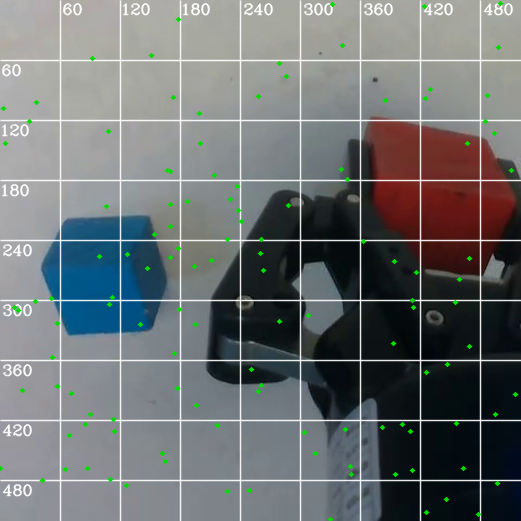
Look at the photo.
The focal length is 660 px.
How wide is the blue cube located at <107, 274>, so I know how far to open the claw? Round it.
0.07 m

